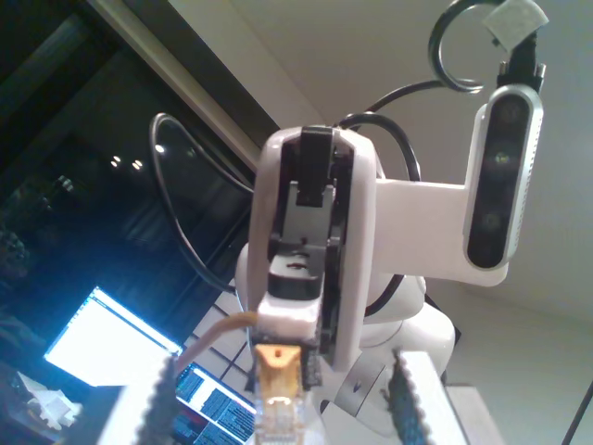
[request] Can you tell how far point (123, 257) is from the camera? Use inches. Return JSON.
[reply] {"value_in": 94.8}
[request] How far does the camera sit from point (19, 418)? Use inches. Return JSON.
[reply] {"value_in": 59.1}
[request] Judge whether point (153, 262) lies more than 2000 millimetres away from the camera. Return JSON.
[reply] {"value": true}
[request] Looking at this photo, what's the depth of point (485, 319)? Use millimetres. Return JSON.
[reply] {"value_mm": 3159}
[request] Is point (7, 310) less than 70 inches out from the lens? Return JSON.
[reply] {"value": false}
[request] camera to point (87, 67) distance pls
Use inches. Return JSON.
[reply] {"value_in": 92.6}
